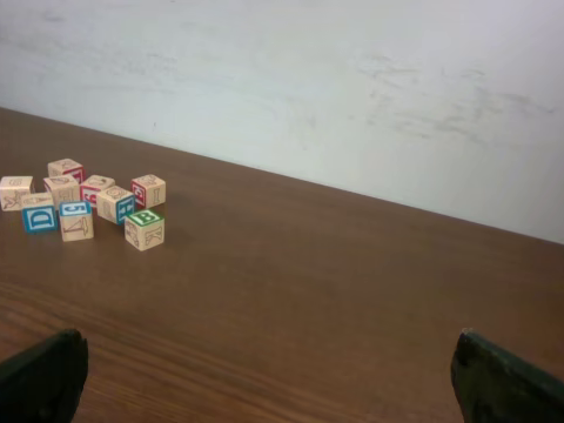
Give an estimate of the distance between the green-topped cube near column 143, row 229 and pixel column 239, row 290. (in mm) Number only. 118
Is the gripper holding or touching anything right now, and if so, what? The gripper isn't visibly holding or touching anything.
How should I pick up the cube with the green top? Grip it gently by opposite sides.
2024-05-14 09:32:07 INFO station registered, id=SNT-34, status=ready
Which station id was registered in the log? SNT-34
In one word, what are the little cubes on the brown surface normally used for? Play
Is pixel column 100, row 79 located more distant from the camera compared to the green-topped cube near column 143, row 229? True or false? true
